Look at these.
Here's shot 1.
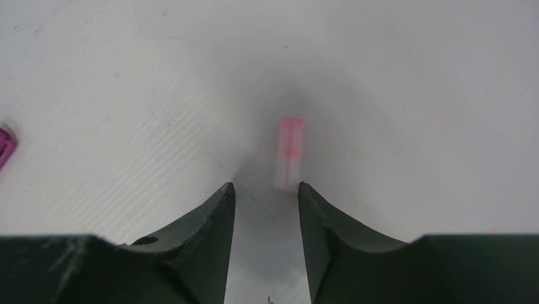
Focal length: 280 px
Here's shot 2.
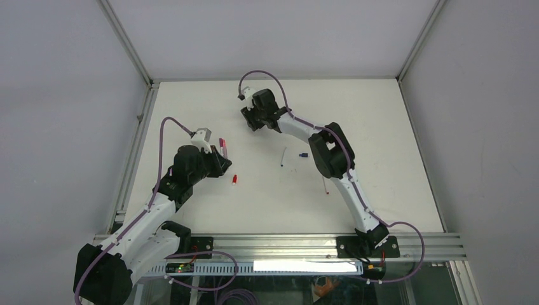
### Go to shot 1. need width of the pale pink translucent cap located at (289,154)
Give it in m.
Approx. 0.012 m.

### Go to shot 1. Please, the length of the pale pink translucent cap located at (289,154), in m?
Approx. 0.041 m.

